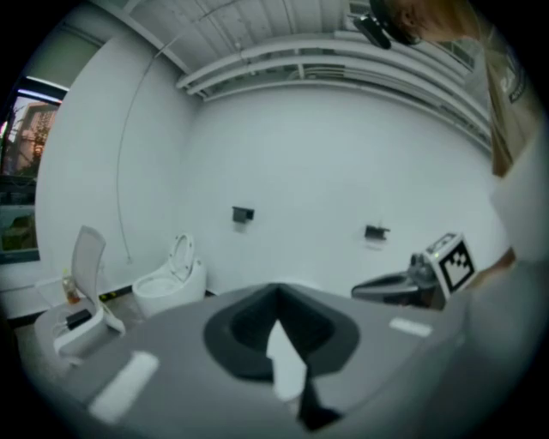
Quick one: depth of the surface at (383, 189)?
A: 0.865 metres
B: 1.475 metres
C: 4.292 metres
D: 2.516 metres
A: 0.865 metres

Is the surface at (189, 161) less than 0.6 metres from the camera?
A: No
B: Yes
A: No

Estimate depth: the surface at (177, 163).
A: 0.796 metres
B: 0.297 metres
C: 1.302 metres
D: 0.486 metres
C: 1.302 metres

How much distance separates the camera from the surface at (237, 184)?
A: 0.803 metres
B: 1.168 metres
B: 1.168 metres

